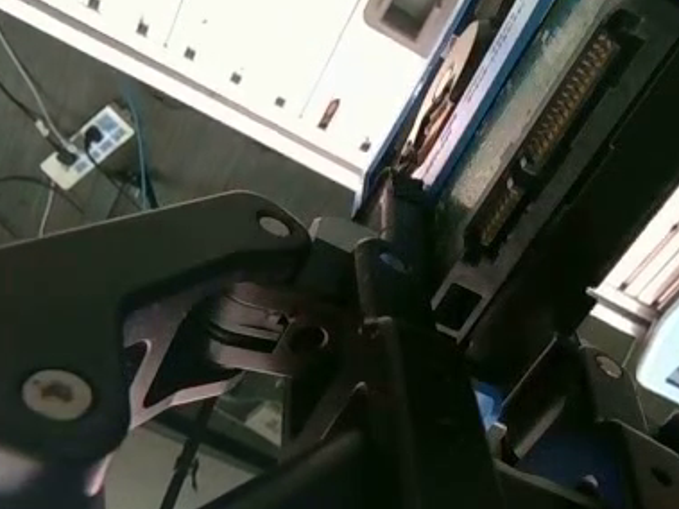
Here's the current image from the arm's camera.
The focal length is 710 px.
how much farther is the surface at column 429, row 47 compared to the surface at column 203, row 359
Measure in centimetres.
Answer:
44.8 centimetres
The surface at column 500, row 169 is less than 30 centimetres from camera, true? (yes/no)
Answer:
Yes
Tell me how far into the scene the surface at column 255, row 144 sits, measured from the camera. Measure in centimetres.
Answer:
155.3 centimetres
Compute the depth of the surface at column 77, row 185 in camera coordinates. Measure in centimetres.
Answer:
164.7 centimetres
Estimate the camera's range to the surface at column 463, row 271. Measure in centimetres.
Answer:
12.0 centimetres
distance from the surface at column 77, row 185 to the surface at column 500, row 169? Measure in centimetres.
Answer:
164.5 centimetres
